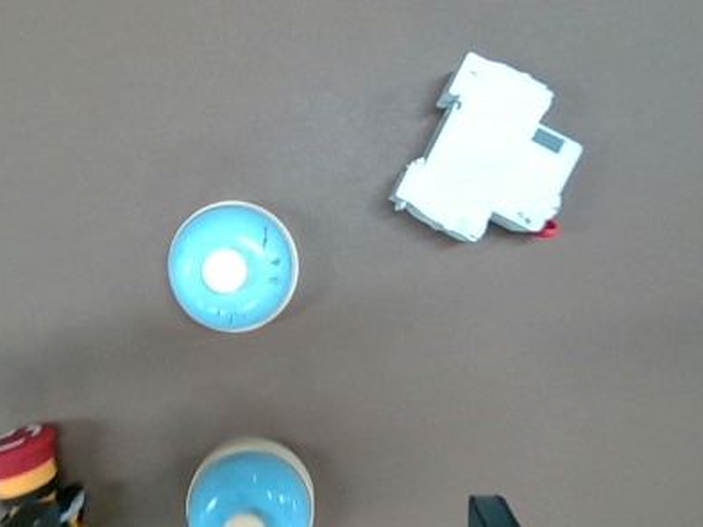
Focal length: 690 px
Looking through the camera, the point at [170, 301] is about 0.343 m away.
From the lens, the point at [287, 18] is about 0.339 m away.
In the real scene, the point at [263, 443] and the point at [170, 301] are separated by 0.086 m, point to point.
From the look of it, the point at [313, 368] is 0.349 m from the camera.
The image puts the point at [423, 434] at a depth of 0.352 m.
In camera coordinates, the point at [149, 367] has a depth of 0.344 m.
